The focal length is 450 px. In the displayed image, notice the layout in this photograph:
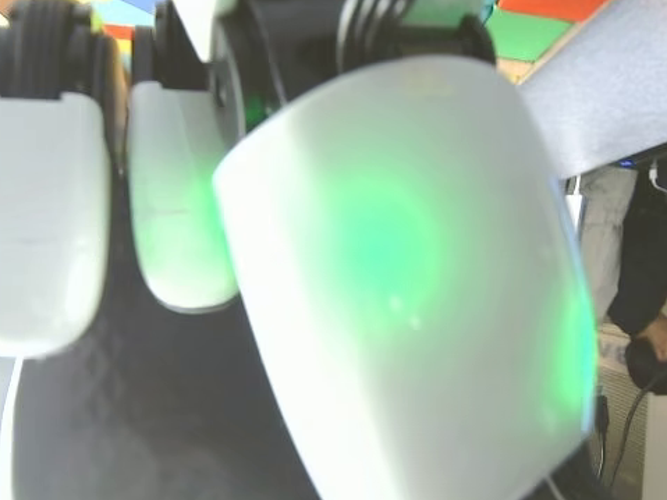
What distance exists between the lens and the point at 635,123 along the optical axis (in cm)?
31.8

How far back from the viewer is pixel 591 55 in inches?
8.96

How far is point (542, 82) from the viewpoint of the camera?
0.884ft

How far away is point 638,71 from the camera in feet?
0.787

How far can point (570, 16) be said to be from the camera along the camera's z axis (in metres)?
0.138

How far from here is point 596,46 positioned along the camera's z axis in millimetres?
219

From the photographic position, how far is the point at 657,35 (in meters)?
0.201

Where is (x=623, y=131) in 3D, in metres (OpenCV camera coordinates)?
(0.237, -0.097, 0.342)

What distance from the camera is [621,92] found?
0.270 m

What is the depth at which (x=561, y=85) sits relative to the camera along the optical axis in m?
0.272
